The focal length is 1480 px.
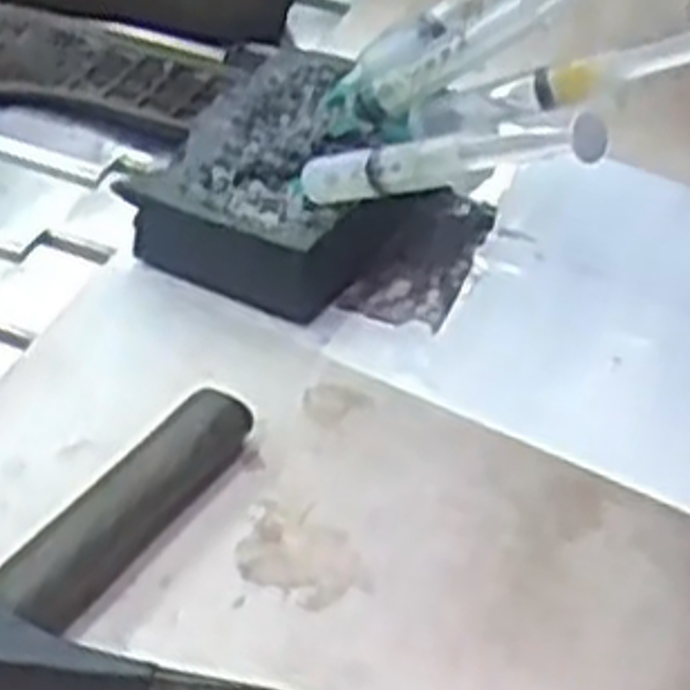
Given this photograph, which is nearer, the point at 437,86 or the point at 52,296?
the point at 437,86

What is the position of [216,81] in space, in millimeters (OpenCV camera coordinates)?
(-66, -134, 746)

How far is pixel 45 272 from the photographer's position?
0.631 metres

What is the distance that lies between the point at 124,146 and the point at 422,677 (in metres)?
0.364

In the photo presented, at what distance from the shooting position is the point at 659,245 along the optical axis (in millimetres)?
559

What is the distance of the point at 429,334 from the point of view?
0.531m

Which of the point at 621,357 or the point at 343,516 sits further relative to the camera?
the point at 621,357

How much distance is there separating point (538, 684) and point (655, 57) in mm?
213

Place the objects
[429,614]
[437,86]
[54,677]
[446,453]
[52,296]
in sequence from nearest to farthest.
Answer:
[54,677], [429,614], [446,453], [437,86], [52,296]

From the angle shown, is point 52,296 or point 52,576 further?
point 52,296

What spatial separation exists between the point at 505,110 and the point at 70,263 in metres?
0.209

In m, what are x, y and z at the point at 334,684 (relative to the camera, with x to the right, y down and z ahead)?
(-0.003, 0.094, 0.416)

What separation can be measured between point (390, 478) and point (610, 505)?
0.228 feet

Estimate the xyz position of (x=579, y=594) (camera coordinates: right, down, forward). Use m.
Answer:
(0.070, 0.074, 0.449)

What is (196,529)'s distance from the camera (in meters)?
0.459

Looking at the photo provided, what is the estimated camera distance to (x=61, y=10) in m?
0.794

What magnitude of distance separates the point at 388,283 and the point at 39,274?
16.9cm

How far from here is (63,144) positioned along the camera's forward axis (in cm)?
70.6

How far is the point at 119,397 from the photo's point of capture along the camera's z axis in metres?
0.495

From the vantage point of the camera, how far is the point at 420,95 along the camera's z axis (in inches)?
21.55

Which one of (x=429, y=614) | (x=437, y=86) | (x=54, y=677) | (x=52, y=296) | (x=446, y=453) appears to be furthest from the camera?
(x=52, y=296)

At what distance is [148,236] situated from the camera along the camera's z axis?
532 mm

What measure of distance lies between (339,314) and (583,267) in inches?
3.77
